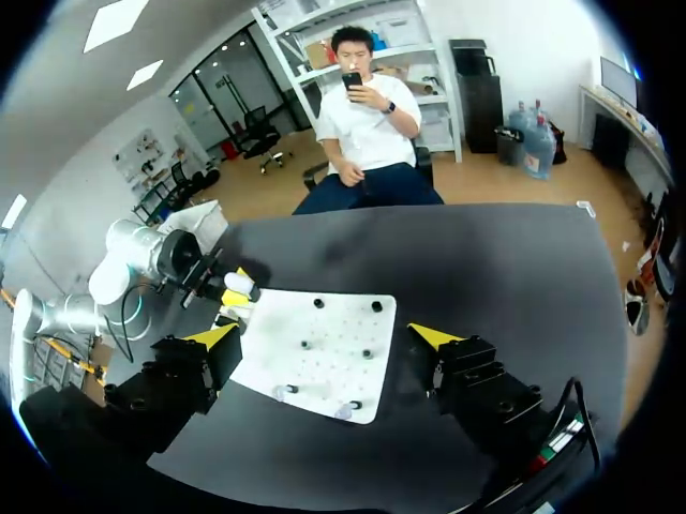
1. what depth is the point at (377, 267) at
(Unit: centimetres)
32
2. Let me know the depth of the point at (517, 175). (Unit: centimetres)
122
3. What's the as-the-crow-flies distance from the point at (377, 267) to the point at (488, 194)? (Unit: centimetres)
142
4. the point at (147, 253) further from lens than the point at (217, 150)
No.
5. How much more distant than the point at (297, 289) is the point at (488, 194)? (Unit: centimetres)
89
